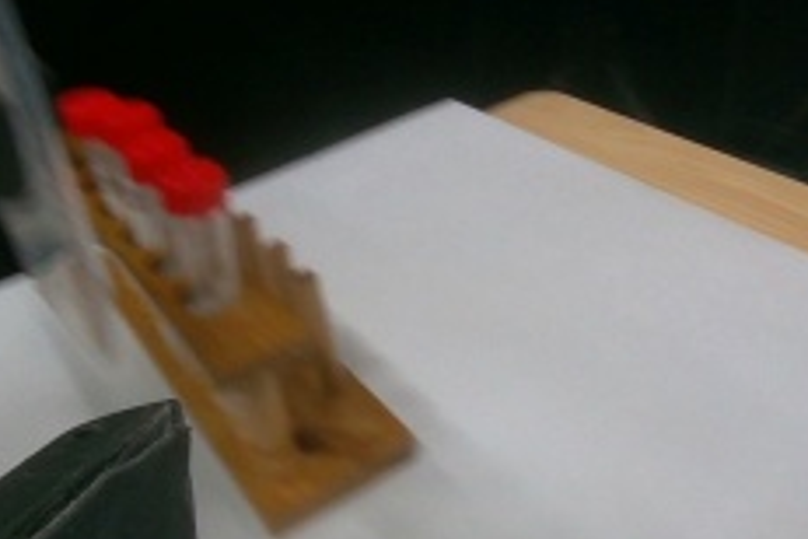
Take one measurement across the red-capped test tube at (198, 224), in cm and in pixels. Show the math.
True size ≈ 5.1 cm
Opposite edges: (188, 158), (213, 310)
Size in the image = sqrt((213 - 188)^2 + (310 - 158)^2) = 154 px
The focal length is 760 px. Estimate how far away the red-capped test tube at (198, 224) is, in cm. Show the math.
Depth = focal length * true size / size in the image = 760 * 5.1 / 154 = 25.2 cm
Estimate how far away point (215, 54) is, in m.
1.046
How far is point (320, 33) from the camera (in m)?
1.157
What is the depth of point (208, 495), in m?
0.314
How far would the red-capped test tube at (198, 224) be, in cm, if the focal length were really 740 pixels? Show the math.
Depth = focal length * true size / size in the image = 740 * 5.1 / 154 = 24.5 cm
